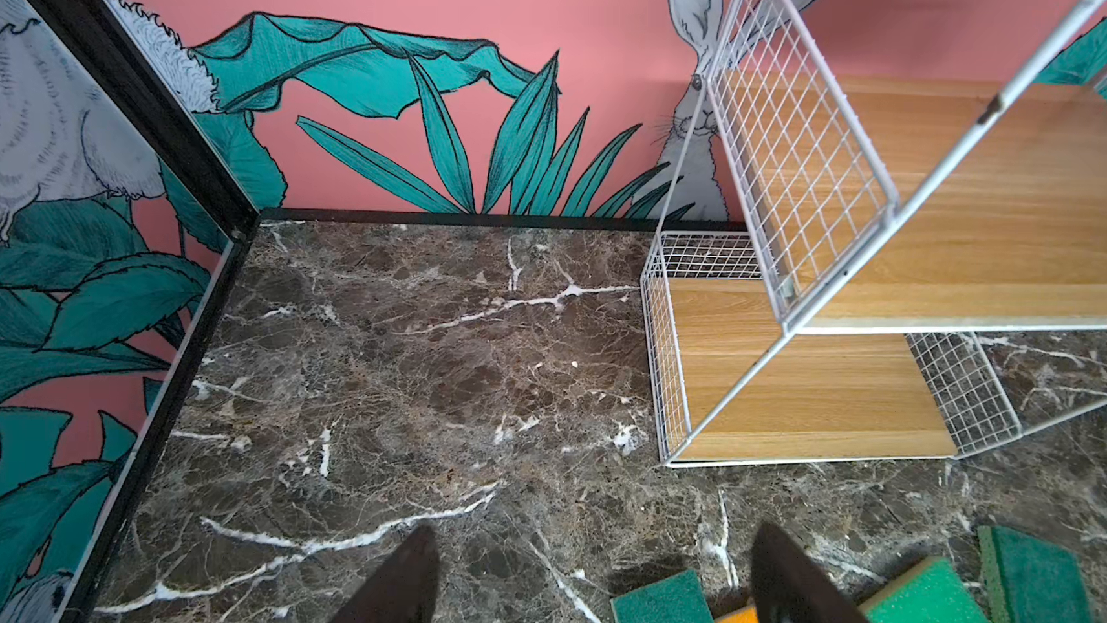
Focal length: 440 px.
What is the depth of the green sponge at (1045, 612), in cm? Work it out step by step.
Physical span ~ 8.1 cm
Endpoints: (994, 621), (1088, 605)
Span in the image = sqrt((1088 - 994)**2 + (621 - 605)**2) = 95 px
Distance from the camera = focal length * physical span / span in the image = 440 * 8.1 / 95 = 37.5 cm
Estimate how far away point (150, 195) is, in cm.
42.8
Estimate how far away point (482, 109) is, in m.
0.453
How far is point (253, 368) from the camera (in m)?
0.415
